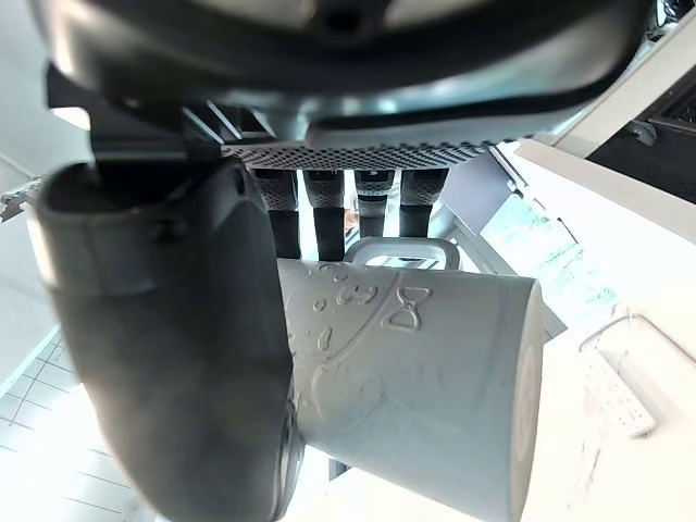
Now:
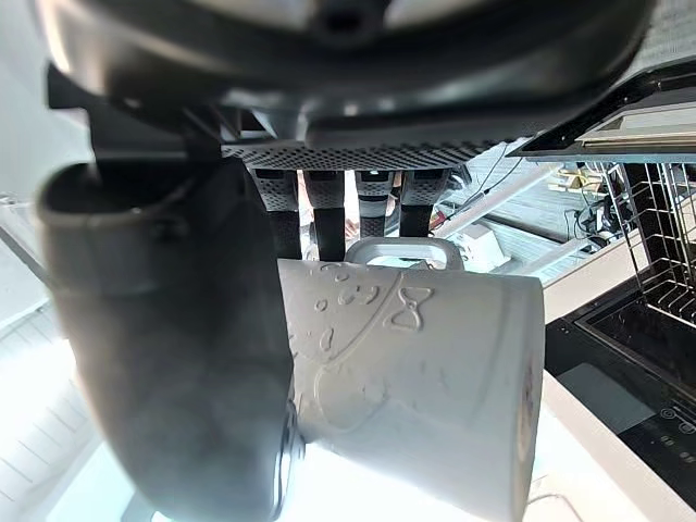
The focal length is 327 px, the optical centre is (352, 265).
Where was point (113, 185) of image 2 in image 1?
on the gripper
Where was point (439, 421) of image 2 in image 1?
moved
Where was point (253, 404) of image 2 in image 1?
on the gripper
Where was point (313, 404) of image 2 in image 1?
moved
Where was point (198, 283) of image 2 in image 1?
on the gripper
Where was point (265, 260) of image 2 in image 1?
on the gripper
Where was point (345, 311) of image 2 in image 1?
moved
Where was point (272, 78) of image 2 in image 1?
on the gripper
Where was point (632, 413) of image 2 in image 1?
out of view
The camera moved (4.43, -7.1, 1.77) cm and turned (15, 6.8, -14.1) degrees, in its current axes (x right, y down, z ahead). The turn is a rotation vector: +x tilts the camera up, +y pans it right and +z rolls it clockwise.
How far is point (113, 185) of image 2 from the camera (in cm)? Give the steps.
Same point in image 1: it moves with the camera, so can't triangulate
Depth ≈ 4.3 cm
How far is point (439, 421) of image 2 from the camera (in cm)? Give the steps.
Same point in image 1: it moved, so can't triangulate
Depth ≈ 6.7 cm
